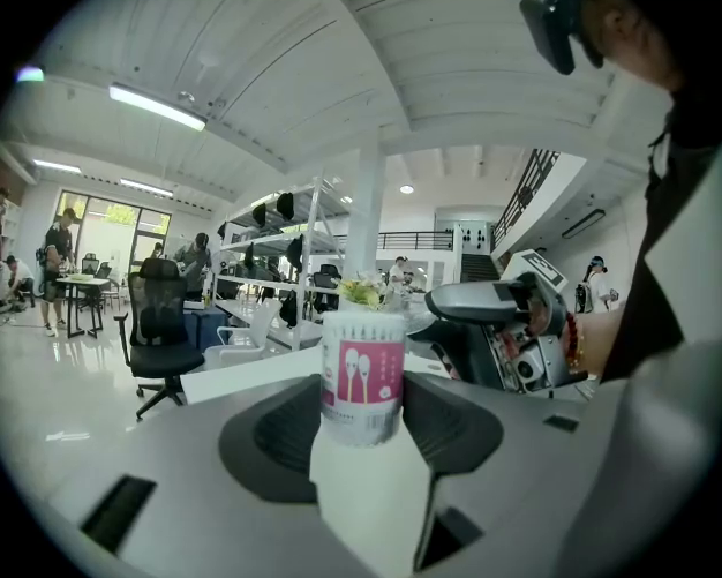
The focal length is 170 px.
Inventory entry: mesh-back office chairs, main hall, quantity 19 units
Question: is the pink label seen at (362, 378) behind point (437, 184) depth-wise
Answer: No

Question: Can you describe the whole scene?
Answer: A gripper in the foreground faces a labelled cylindrical container, with another mechanical device and a person close by on the right. Behind them is a large white room with office chairs, tables, metal shelving holding dark items, and several people. Long ceiling lights, a staircase and an upper level with railings are also visible.

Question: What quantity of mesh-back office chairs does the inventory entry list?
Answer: 19 units

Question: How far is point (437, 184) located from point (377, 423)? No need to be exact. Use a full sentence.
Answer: Point (377, 423) lies at a distance from point (437, 184) of about 27 ft.

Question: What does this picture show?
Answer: A wide-angle view from a gripper shows a white cylindrical container with a pink label held in front of it, inside a bright indoor workspace with people in the background.

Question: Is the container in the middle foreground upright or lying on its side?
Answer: Upright

